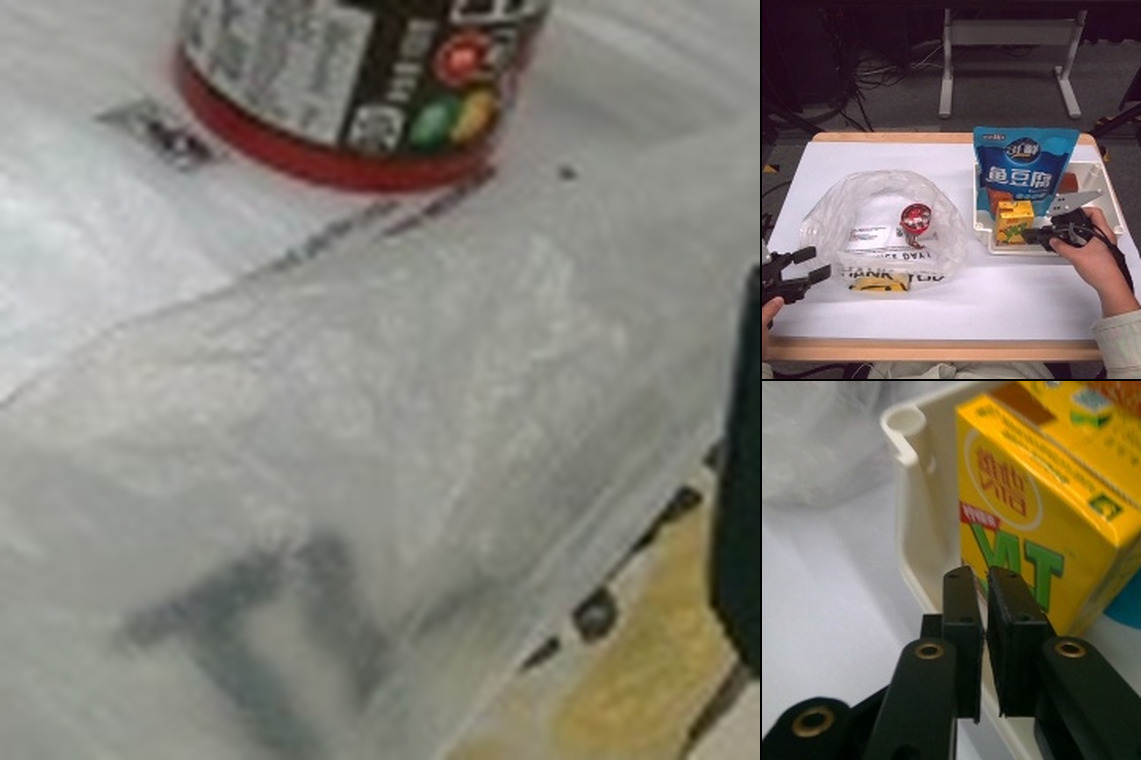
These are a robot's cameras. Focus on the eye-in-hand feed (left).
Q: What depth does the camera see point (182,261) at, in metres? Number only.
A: 0.256
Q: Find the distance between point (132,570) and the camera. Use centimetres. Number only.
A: 13.5
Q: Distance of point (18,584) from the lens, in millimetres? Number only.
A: 129
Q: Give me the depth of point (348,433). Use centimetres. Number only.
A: 14.0
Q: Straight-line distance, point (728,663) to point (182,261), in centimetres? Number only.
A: 11.4
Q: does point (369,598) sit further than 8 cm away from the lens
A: yes
